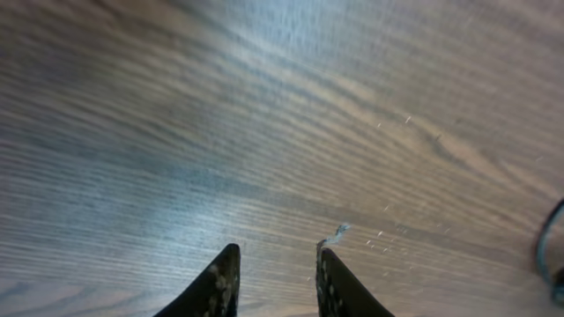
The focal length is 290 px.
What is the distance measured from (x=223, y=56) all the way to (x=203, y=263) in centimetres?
12.4

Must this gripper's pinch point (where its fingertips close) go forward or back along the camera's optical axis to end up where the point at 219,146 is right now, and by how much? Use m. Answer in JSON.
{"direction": "forward", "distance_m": 0.052}

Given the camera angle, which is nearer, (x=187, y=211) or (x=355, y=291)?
(x=355, y=291)

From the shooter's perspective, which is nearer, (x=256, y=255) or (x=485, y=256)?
(x=256, y=255)

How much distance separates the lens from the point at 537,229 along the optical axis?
26.5 centimetres

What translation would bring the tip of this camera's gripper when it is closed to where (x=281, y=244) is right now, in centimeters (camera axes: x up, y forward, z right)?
(-2.2, 9.3, 0.0)

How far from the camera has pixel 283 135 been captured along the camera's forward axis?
0.154m

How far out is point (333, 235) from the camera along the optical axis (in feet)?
0.647

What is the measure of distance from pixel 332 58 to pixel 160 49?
0.080 meters

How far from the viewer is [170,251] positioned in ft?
0.549

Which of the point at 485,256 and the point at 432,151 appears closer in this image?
the point at 432,151

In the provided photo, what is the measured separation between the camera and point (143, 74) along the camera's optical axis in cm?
12.3

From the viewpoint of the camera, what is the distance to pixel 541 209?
0.252 metres

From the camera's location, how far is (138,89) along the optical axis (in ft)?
0.411

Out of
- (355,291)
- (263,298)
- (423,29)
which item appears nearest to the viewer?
(355,291)

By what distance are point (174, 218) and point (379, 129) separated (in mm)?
128

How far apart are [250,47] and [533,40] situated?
0.170 metres

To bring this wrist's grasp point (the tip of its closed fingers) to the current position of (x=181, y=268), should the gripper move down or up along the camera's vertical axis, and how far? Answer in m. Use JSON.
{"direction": "down", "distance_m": 0.033}

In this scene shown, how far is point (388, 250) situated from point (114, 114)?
20.4 centimetres

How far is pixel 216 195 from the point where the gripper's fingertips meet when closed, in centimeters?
7.5

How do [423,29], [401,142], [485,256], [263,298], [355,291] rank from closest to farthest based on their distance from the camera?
[355,291] → [423,29] → [401,142] → [263,298] → [485,256]

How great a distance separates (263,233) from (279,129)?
69 mm

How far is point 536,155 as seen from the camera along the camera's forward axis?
217 mm

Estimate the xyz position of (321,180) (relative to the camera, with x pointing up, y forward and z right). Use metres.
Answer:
(-0.013, 0.174, 0.023)

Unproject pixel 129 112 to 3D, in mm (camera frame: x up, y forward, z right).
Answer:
(21, 128, -69)

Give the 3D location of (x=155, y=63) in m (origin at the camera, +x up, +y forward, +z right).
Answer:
(0.041, 0.123, -0.055)

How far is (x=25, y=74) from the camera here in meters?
0.112
